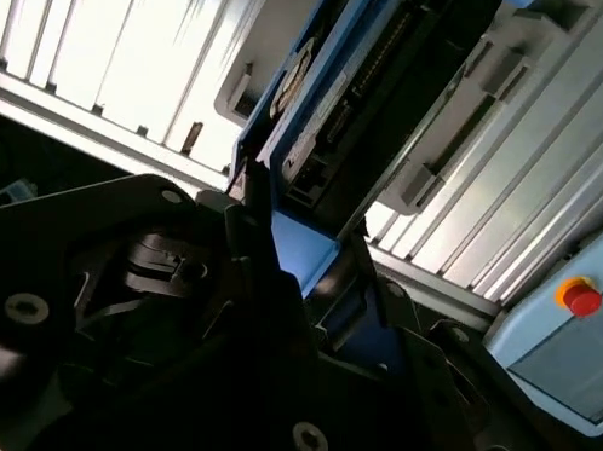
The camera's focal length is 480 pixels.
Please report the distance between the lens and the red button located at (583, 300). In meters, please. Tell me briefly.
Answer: The red button located at (583, 300) sits 0.436 m from the camera.
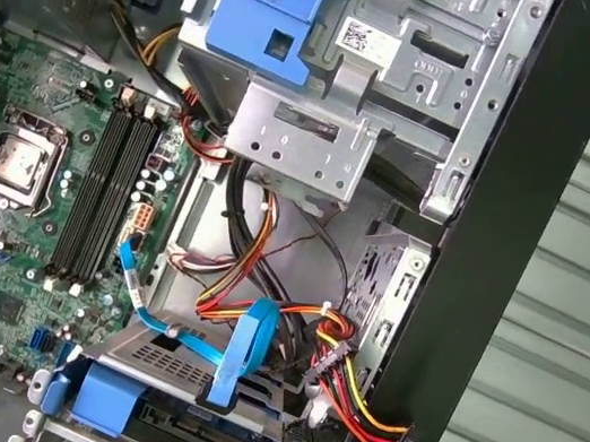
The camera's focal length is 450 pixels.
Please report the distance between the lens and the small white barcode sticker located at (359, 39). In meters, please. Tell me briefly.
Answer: The small white barcode sticker located at (359, 39) sits 0.191 m from the camera.
